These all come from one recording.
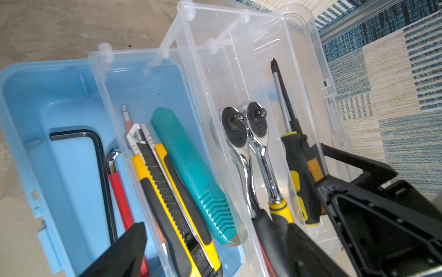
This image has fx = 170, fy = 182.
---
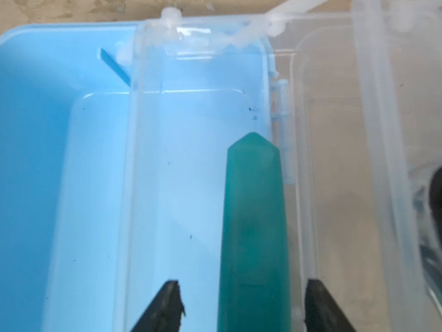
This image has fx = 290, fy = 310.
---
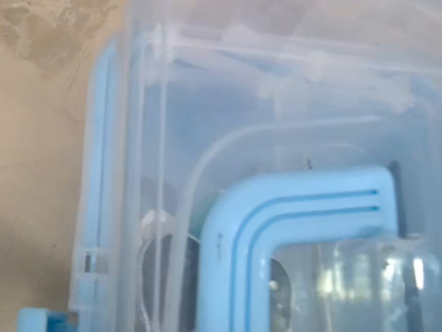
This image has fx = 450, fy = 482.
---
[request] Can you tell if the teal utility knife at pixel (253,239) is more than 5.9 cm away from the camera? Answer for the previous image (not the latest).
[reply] Yes.
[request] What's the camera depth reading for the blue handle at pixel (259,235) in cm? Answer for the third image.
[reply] Approximately 12.5 cm.
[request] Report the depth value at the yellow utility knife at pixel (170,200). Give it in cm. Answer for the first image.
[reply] Approximately 14.5 cm.
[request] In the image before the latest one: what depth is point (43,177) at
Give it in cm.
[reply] Approximately 20.2 cm.
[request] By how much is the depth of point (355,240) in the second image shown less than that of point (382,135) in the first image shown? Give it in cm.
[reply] 32.3 cm.
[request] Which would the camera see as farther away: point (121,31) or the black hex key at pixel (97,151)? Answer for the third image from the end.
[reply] Point (121,31).
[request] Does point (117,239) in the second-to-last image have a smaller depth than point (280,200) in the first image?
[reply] No.
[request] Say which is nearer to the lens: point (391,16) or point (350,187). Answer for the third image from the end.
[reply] Point (350,187).
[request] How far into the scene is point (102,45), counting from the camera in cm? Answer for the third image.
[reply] Approximately 26.4 cm.
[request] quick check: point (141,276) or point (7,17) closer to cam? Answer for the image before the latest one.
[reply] Point (141,276).
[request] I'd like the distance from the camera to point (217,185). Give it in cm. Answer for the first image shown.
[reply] Approximately 16.8 cm.
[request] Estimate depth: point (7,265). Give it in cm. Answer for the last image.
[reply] Approximately 21.0 cm.
